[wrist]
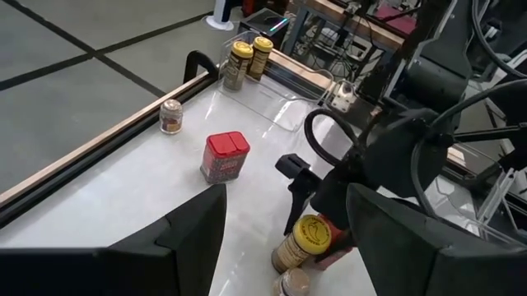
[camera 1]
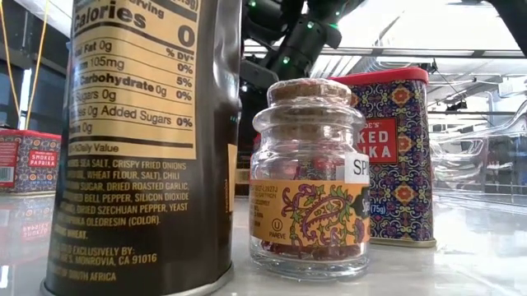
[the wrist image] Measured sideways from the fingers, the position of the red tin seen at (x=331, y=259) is 3 inches to the right.
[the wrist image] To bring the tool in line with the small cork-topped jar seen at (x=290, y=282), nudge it right.
